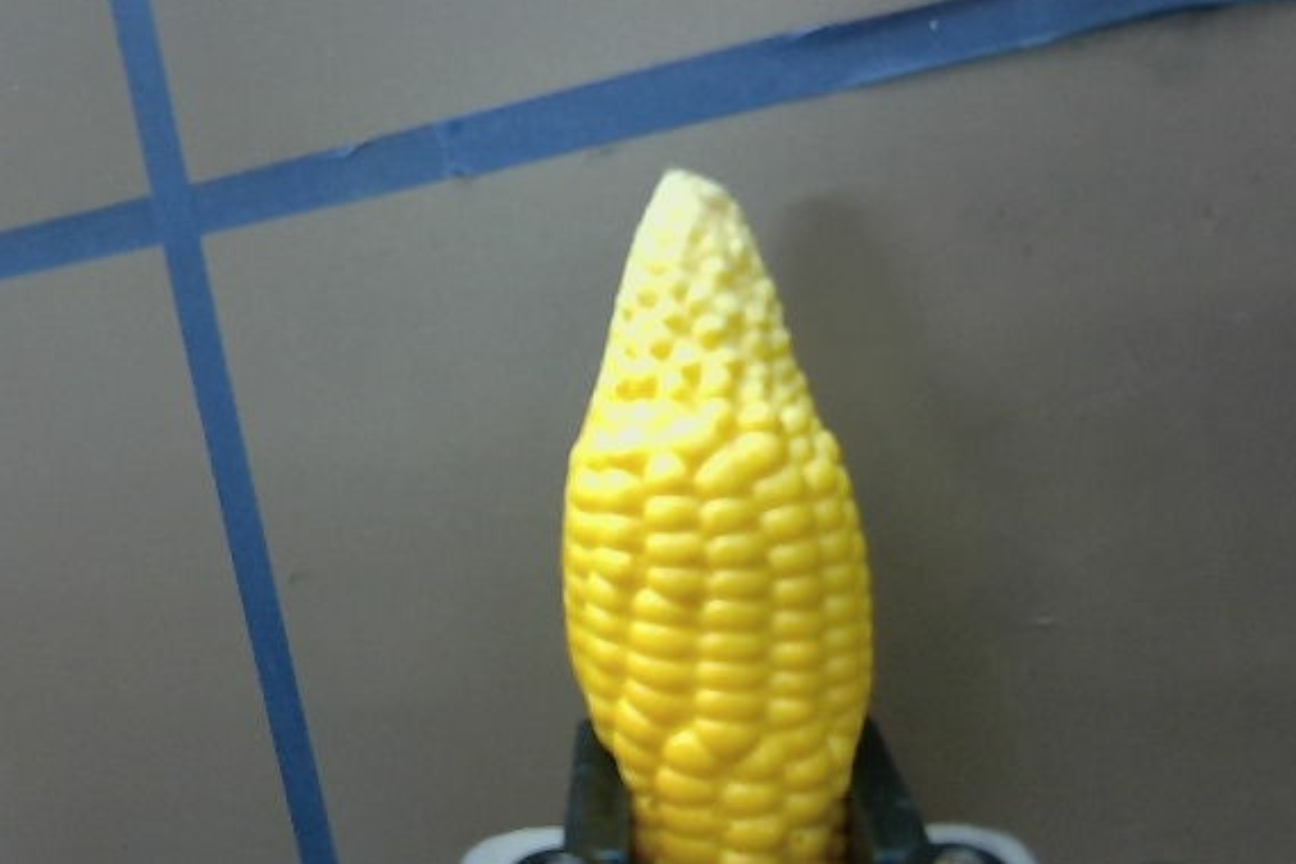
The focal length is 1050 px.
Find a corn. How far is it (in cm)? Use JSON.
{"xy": [715, 562], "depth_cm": 12.6}
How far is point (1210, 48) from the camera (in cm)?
14.0
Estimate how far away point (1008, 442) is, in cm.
15.8
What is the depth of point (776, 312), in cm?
13.4
